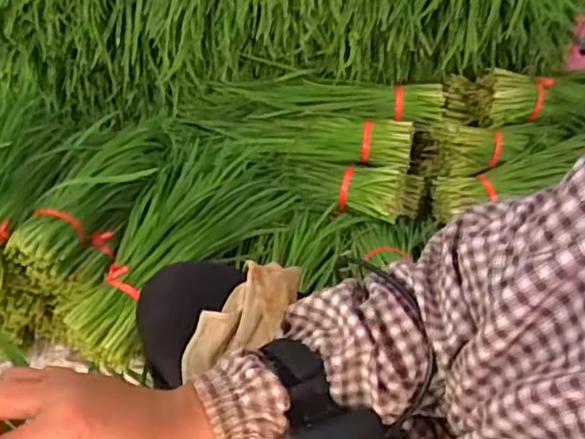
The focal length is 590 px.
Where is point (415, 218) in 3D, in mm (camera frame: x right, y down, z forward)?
(231, -2, 1123)

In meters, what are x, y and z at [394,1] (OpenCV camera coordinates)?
(0.184, -0.394, 1.074)

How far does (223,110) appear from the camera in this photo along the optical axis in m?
1.219

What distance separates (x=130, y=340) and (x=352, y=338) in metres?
0.489

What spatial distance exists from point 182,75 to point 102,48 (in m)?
0.162

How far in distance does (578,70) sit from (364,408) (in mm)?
1122

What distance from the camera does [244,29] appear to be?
1126 mm

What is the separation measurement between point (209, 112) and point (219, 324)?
794 mm

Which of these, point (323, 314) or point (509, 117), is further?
point (509, 117)

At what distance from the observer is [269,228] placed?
0.979m

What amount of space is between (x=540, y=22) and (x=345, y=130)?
0.400 meters

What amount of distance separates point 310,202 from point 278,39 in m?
0.329

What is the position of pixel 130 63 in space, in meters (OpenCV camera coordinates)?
(-0.323, -0.311, 1.162)

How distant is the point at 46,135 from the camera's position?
985 millimetres

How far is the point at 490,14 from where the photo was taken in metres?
1.077

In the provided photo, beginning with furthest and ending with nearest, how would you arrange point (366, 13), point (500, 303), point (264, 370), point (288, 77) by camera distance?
point (288, 77) > point (366, 13) > point (264, 370) > point (500, 303)

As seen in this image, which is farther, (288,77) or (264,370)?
(288,77)

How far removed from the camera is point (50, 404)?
0.335 metres

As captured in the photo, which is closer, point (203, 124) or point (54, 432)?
point (54, 432)

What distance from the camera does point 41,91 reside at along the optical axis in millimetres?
1205

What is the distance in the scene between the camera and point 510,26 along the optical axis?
1.096 meters

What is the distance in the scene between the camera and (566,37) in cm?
117.4

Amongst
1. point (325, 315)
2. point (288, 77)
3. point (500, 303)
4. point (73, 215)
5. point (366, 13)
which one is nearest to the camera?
point (500, 303)
